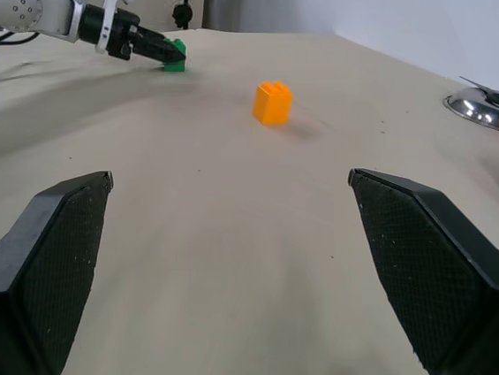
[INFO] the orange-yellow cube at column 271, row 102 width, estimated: 1.7 in
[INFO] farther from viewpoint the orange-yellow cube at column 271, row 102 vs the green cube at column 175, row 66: the green cube
